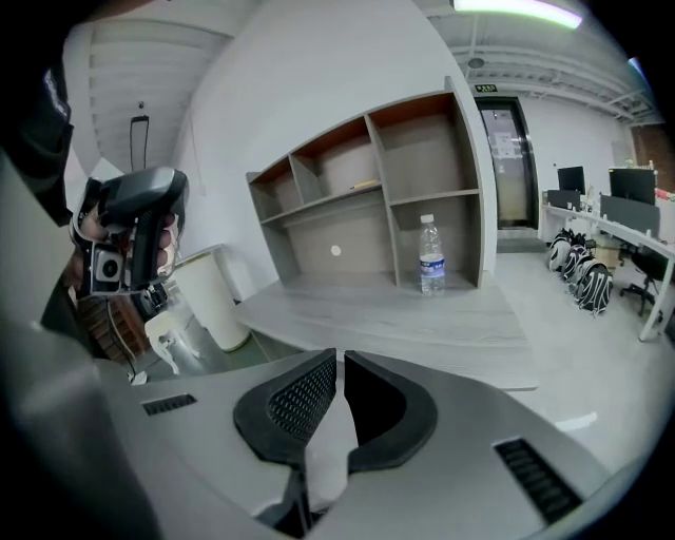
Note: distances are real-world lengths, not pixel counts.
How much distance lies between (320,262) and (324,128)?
1.996ft

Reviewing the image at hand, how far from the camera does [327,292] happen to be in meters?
0.602

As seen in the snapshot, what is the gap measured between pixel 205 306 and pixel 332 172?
1.111 metres

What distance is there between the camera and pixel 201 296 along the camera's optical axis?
0.846 metres

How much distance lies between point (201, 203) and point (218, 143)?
2.298ft

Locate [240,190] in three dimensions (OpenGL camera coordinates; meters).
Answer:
(-0.640, 0.528, -0.889)

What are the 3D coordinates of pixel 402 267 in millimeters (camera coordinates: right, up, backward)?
(226, 11, -538)

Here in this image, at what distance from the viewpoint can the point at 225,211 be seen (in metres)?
1.075

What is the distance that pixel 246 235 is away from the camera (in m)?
1.049

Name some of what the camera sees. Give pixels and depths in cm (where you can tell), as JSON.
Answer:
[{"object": "white bin", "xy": [207, 300], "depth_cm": 86.8}, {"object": "water bottle", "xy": [430, 255]}]

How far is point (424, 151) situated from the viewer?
404mm

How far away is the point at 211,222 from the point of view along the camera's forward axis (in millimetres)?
1269

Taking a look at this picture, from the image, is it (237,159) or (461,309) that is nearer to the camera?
(461,309)

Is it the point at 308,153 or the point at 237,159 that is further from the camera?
the point at 237,159

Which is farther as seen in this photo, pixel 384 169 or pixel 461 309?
pixel 384 169

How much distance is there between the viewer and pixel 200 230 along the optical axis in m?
1.485

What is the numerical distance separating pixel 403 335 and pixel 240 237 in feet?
4.074

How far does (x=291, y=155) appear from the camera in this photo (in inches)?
19.73
